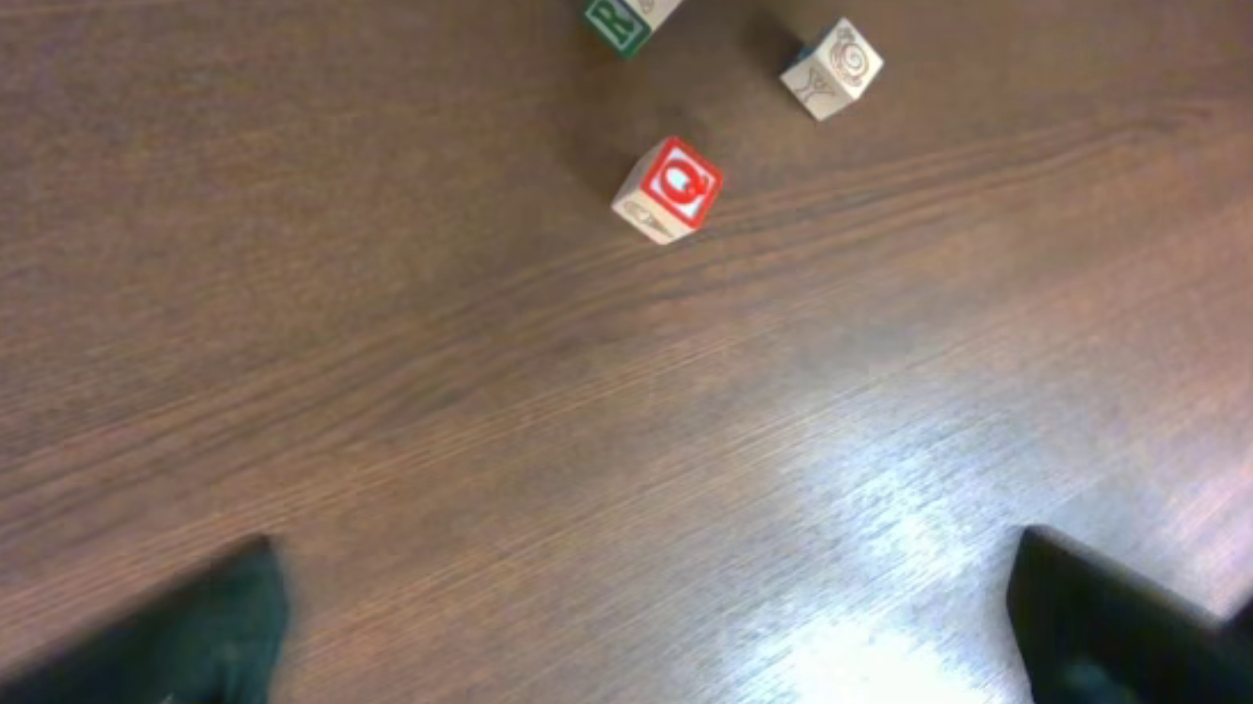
the numbered block seen at (666, 195) observed depth: 29.9 cm
grip width for the butterfly block seen at (835, 69): 4.0 cm
the butterfly block seen at (835, 69) distance to camera: 34.6 cm
the numbered block seen at (666, 195) grip opening: 3.5 cm
